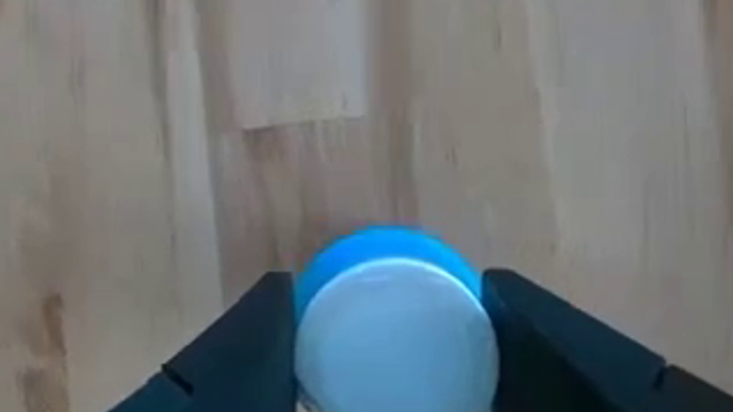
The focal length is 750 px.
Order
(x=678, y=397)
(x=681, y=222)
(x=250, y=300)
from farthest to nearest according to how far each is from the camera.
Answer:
(x=681, y=222) > (x=250, y=300) > (x=678, y=397)

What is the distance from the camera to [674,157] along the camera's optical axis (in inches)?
7.65

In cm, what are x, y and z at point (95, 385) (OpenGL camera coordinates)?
(-7.2, -4.8, -19.7)

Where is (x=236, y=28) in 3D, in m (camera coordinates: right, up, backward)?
(-0.035, 0.048, -0.197)

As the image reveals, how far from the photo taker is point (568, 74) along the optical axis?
0.20m

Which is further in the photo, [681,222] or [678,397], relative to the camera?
[681,222]

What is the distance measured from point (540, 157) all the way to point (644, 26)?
0.143 feet

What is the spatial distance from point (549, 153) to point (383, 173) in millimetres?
43

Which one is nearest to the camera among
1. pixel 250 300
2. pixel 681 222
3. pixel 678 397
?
pixel 678 397

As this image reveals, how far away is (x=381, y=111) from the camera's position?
196 mm

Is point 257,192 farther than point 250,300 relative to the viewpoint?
Yes

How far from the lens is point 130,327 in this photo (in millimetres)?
197

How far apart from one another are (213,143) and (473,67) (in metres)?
0.07

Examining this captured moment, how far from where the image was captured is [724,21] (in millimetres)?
194

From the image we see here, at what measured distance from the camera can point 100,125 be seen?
0.647 feet

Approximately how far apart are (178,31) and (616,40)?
116mm

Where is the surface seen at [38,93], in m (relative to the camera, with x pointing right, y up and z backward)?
(-0.090, 0.031, -0.198)

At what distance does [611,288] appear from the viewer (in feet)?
0.64

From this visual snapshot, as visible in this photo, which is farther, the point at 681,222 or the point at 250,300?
the point at 681,222

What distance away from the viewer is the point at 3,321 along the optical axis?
0.648 feet

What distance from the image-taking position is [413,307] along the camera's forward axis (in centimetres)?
9.5

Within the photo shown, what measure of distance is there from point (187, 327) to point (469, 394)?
0.12 metres
